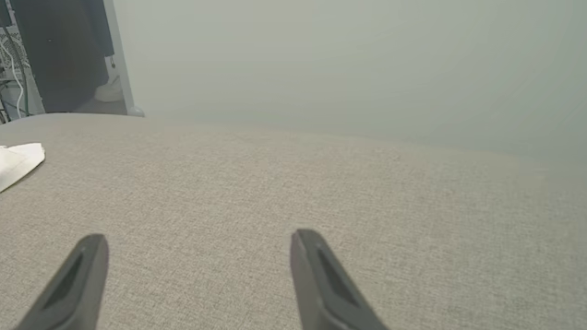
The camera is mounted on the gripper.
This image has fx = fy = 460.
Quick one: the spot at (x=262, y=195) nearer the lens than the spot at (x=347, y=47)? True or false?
true
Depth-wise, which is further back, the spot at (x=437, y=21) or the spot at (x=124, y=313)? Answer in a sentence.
Comparing how far the spot at (x=437, y=21) and the spot at (x=124, y=313) are from the camera, the farther is the spot at (x=437, y=21).
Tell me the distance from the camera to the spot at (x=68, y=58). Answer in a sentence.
The z-distance from the camera to the spot at (x=68, y=58) is 1679 millimeters.
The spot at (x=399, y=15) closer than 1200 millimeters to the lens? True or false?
true
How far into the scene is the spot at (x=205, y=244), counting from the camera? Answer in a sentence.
The distance from the camera to the spot at (x=205, y=244) comes out to 310 millimeters.
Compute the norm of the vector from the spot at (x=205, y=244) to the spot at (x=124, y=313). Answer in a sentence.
Between the spot at (x=205, y=244) and the spot at (x=124, y=313), the distance is 76 millimeters.
